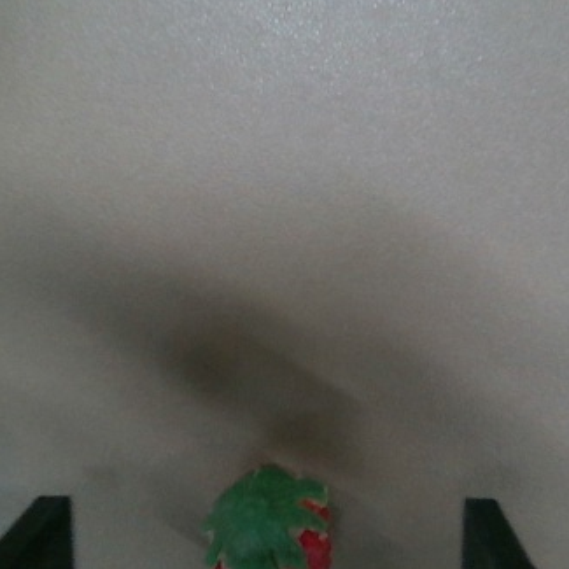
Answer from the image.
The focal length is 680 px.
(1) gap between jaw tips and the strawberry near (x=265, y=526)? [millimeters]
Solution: 9
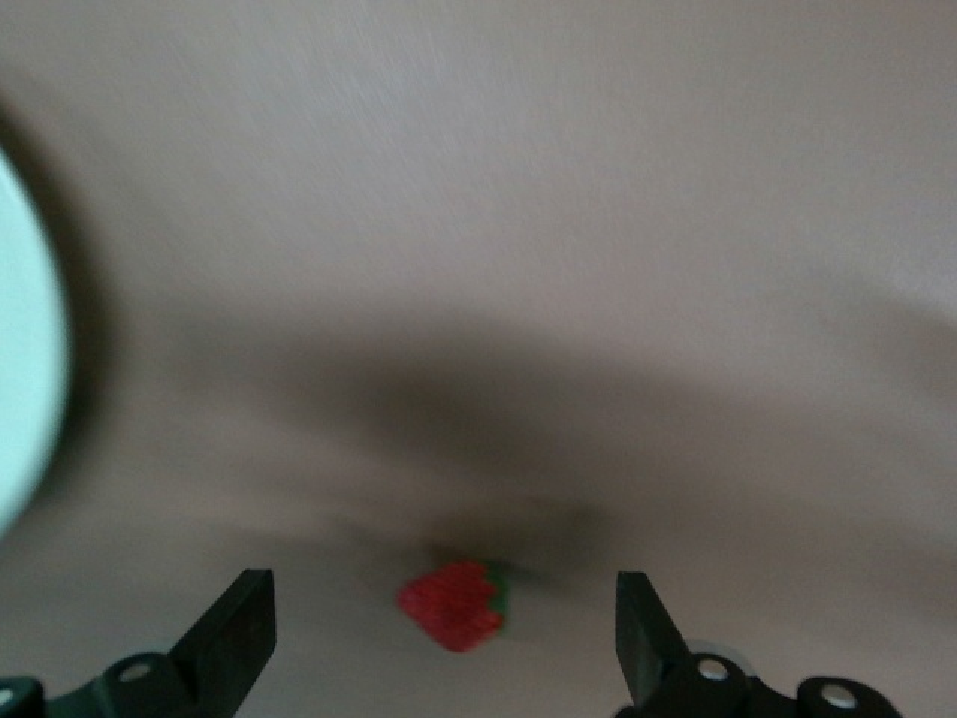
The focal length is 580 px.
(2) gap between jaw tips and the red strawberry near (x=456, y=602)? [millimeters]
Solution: 46
